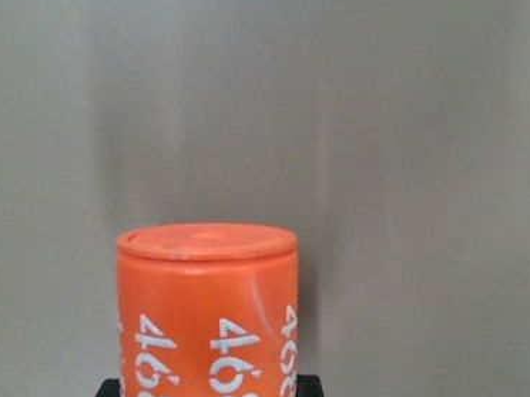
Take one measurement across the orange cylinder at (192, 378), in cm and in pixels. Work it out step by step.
True span ≈ 4.2 cm
Endpoints: (120, 378), (295, 378)
Apparent span = 295 - 120 = 175 px
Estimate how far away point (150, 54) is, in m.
0.19
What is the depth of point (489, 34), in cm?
18.9
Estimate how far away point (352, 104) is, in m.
0.19
